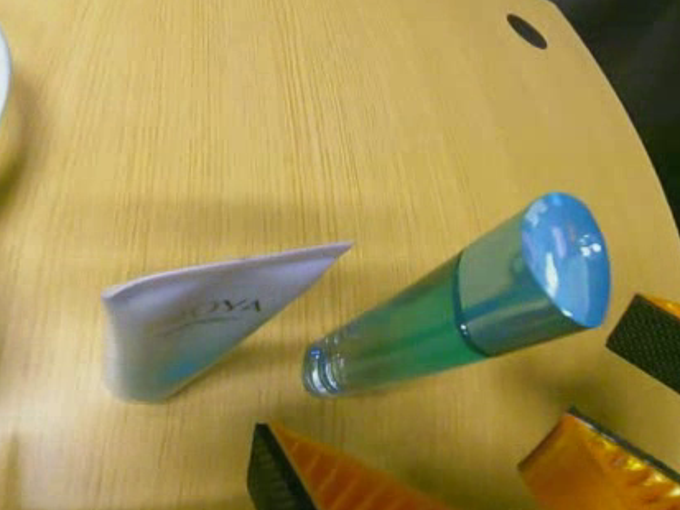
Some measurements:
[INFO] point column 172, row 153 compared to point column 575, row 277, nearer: Point column 575, row 277.
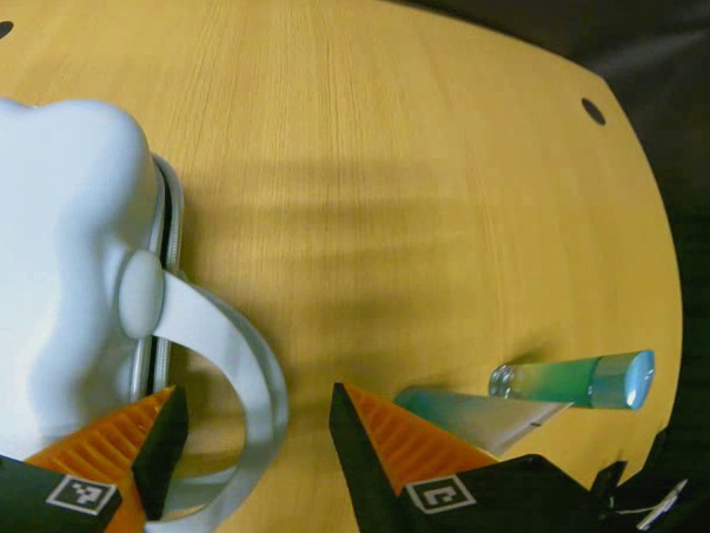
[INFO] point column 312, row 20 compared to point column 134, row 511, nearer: Point column 134, row 511.
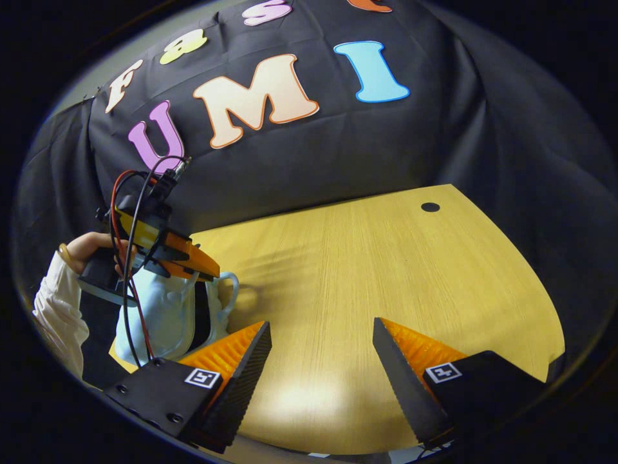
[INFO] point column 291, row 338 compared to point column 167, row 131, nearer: Point column 291, row 338.
